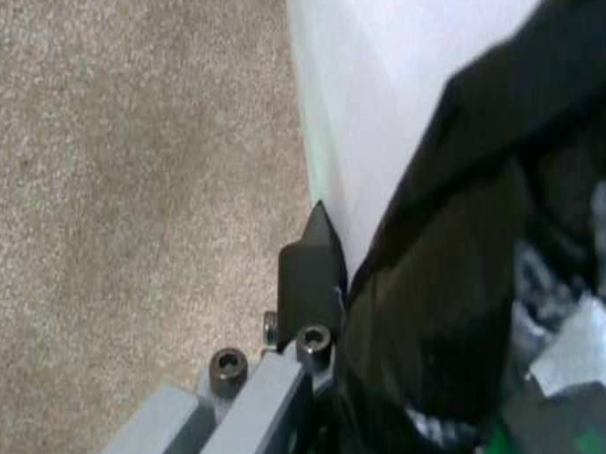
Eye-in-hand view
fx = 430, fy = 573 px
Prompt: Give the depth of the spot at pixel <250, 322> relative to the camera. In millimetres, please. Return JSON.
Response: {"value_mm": 390}

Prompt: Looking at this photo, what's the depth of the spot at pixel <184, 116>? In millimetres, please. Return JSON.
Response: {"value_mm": 315}

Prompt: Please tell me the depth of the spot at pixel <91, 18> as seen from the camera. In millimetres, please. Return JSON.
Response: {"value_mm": 263}

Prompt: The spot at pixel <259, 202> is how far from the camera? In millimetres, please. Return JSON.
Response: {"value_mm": 376}

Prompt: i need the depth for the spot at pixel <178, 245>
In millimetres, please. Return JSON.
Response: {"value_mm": 327}

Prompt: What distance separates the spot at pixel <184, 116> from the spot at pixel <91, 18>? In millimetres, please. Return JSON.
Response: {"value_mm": 77}

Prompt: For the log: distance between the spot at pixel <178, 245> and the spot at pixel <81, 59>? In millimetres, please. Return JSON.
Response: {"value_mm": 117}

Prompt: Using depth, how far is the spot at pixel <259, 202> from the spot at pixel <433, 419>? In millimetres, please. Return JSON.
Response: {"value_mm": 319}

